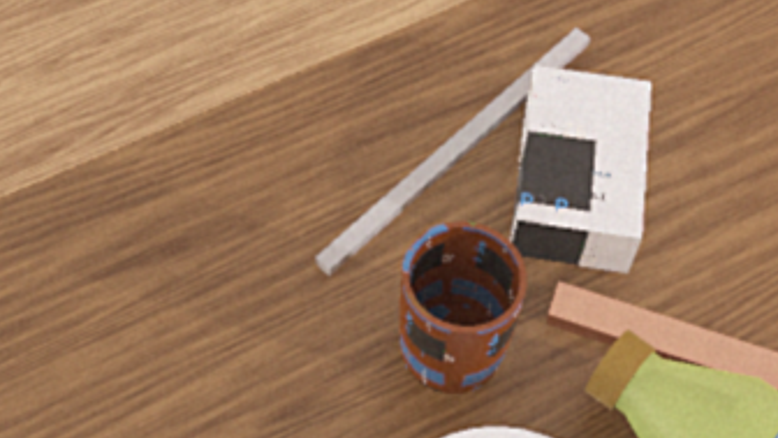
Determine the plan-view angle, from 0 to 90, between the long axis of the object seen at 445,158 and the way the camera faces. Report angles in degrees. 40
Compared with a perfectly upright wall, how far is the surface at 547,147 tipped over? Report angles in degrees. 90
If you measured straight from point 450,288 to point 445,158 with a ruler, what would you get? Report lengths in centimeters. 7.1
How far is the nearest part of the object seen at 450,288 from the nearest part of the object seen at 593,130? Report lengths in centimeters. 2.8
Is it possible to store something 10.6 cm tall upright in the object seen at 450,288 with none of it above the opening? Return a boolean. False
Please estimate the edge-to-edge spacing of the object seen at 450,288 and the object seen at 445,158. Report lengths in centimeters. 3.8
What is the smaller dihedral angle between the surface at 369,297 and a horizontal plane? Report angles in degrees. 0
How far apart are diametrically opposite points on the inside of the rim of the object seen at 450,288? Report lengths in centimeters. 4.3
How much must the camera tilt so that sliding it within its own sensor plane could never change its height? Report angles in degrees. 30
